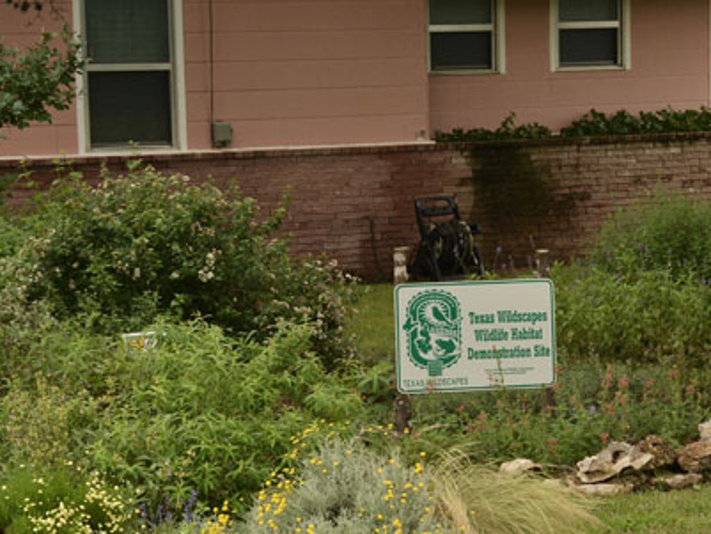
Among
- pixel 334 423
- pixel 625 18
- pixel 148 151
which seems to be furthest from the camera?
pixel 625 18

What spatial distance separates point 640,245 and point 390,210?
17.1 ft

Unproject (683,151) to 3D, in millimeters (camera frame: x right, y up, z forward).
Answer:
(3888, 1366, 17408)

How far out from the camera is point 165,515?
6618mm

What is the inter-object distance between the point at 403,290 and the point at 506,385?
0.78 meters

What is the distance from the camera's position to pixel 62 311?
9.44m

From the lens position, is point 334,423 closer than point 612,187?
Yes

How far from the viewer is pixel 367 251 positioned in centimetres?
1647

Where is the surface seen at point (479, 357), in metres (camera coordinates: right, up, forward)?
(0.67, -0.49, 7.95)

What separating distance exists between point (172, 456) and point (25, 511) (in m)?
0.81

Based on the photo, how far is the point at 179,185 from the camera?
10.3 metres

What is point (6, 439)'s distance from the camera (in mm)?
7179

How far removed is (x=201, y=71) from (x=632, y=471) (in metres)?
9.11

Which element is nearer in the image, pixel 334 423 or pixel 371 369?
pixel 334 423

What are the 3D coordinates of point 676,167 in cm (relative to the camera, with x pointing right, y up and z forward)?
(380, 117, 1738)

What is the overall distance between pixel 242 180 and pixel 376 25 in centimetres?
230

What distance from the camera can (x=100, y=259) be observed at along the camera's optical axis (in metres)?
9.56

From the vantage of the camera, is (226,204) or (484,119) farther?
(484,119)

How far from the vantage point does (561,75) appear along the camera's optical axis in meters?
18.2

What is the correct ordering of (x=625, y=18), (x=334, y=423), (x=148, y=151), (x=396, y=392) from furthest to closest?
(x=625, y=18) > (x=148, y=151) > (x=396, y=392) > (x=334, y=423)

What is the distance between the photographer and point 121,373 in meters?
7.92

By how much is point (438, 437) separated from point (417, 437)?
201mm

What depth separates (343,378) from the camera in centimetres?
860
